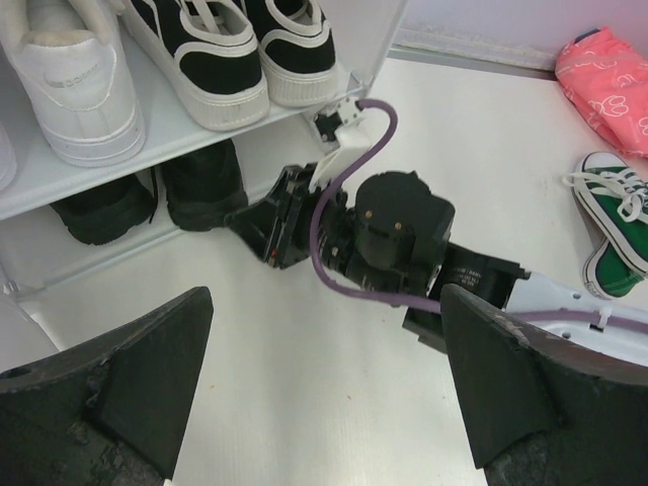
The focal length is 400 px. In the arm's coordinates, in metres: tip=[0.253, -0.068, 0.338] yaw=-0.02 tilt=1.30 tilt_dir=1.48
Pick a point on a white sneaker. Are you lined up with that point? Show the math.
White sneaker: pixel (62, 45)
Spot straight below the gripper: (257, 372)
Offset right in the image ≈ -0.147 m
Offset up in the image ≈ 0.160 m
Image right, in the arm's axes = (cos(yaw), sin(yaw)) = (cos(-0.02), sin(-0.02)) = (1.000, -0.020)
Image up, in the arm's axes = (-sin(yaw), cos(yaw)) = (0.020, 1.000)
Move = offset right * image right + offset up * image up = -0.147 * (1.000, -0.020) + 0.160 * (0.020, 1.000) = (-0.144, 0.163) m
Target = tip + move = (0.253, -0.068) + (-0.144, 0.163) = (0.109, 0.095) m
Distance to move = sqrt((-0.144)^2 + 0.163^2) = 0.217 m
Lined up (within 0.02 m)? 0.217 >= 0.02, so no
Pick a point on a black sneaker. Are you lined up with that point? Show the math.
Black sneaker: pixel (204, 181)
Spot straight below the gripper: (257, 372)
Offset right in the image ≈ -0.076 m
Offset up in the image ≈ 0.187 m
Image right, in the arm's axes = (cos(yaw), sin(yaw)) = (cos(-0.02), sin(-0.02)) = (1.000, -0.020)
Image up, in the arm's axes = (-sin(yaw), cos(yaw)) = (0.020, 1.000)
Move = offset right * image right + offset up * image up = -0.076 * (1.000, -0.020) + 0.187 * (0.020, 1.000) = (-0.072, 0.189) m
Target = tip + move = (0.253, -0.068) + (-0.072, 0.189) = (0.181, 0.121) m
Distance to move = sqrt((-0.072)^2 + 0.189^2) = 0.202 m
Lined up (within 0.02 m)? 0.202 >= 0.02, so no
